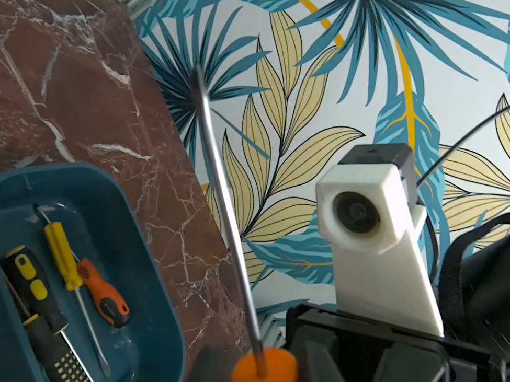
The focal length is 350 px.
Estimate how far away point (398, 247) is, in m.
0.151
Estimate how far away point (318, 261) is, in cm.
72.7
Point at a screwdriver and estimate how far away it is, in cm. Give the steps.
Pixel: (64, 256)
Edges: (50, 220), (109, 369)
Size in the image = √((109 − 50)² + (369 − 220)²) = 160 px
Actual size ≈ 16.0 cm
Depth = focal length × actual size / size in the image = 350 × 16.0 / 160 = 35.0 cm
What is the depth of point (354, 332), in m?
0.158
